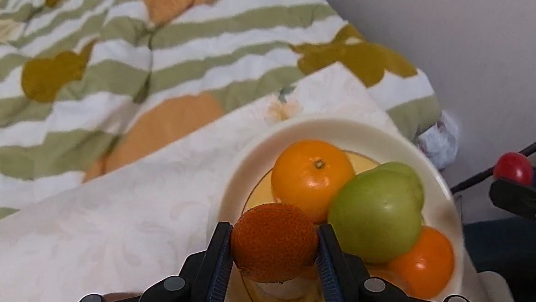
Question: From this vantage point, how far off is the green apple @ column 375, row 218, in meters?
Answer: Close to 0.134 meters.

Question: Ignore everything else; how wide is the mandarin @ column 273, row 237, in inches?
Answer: It measures about 1.3 inches.

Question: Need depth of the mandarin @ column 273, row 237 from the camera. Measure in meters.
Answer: 0.099 meters.

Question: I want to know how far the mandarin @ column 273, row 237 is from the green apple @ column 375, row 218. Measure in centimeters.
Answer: I'd say 6.2 centimeters.

